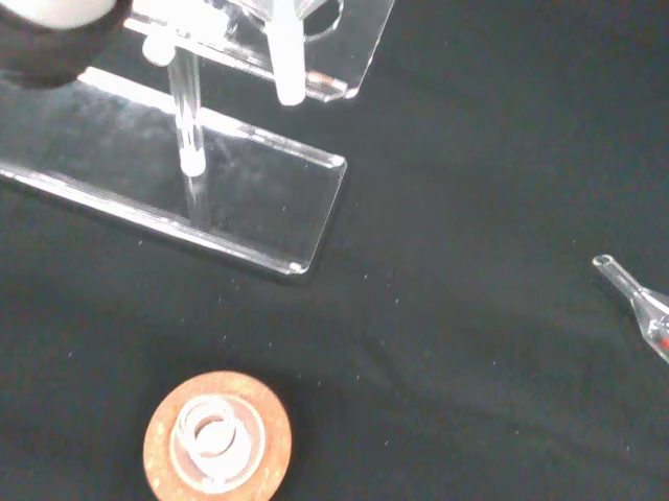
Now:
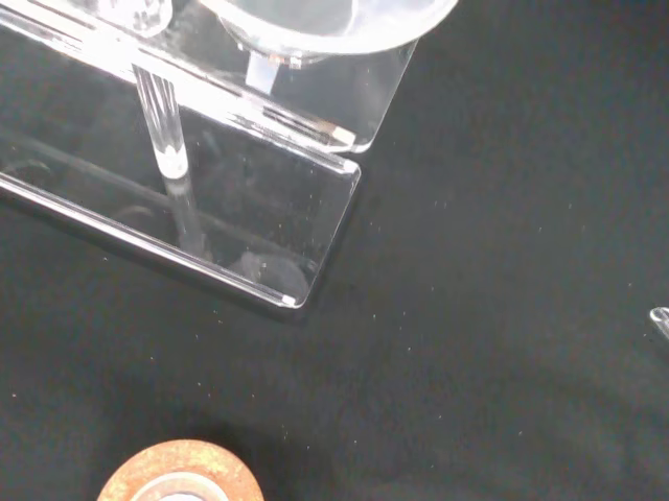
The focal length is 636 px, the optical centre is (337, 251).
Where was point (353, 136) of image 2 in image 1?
[346, 84]
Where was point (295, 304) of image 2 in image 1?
[300, 270]
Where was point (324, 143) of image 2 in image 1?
[325, 93]
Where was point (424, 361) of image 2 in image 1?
[411, 311]
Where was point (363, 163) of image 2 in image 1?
[348, 157]
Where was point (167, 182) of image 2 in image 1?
[188, 179]
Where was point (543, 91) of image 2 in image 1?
[489, 98]
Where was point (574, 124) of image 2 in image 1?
[517, 122]
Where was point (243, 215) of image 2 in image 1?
[251, 203]
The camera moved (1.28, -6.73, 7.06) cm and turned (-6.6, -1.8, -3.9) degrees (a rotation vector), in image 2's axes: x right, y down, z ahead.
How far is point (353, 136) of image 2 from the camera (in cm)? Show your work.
In image 1: (346, 84)
Lens distortion: small
Without the rotation = (346, 84) rotated by (6.6, 1.8, 3.9) degrees = (381, 4)
Parallax in y = 4 - 136 = -132 px
Pixels from centre = 4 - 251 = -247 px
Depth = (focal length * move down - pixels from centre * move ahead) / parallax = (636 * (-6.73) - (-247) * 7.06) / (-132) = (-4280.28 - (-1743.82)) / (-132) = -2536.46 / (-132) = 19.2 cm
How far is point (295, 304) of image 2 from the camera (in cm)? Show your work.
In image 1: (300, 270)
Lens distortion: small
Without the rotation = (300, 270) rotated by (6.6, 1.8, 3.9) degrees = (321, 195)
Parallax in y = 195 - 304 = -109 px
Pixels from centre = 195 - 251 = -56 px
Depth = (focal length * move down - pixels from centre * move ahead) / parallax = (636 * (-6.73) - (-56) * 7.06) / (-109) = (-4280.28 - (-395.36)) / (-109) = -3884.92 / (-109) = 35.6 cm
